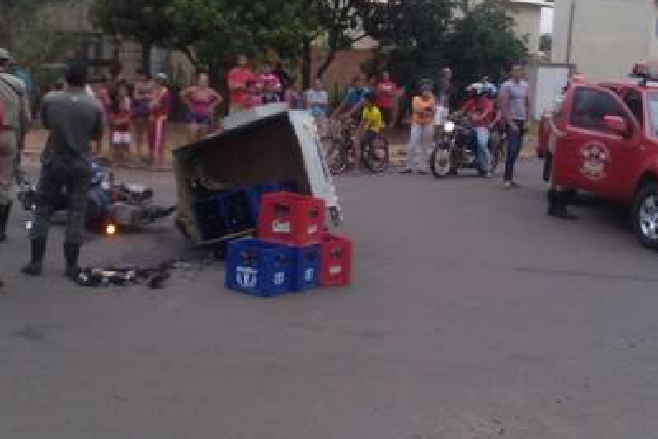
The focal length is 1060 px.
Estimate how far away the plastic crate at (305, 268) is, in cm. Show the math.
Endpoints: (305, 245), (305, 291)
Actual size ≈ 36.2 cm
Size in pixels = 291 - 245 = 46 px
Distance from the camera = focal length × actual size / size in pixels = 1060 × 36.2 / 46 = 834.2 cm
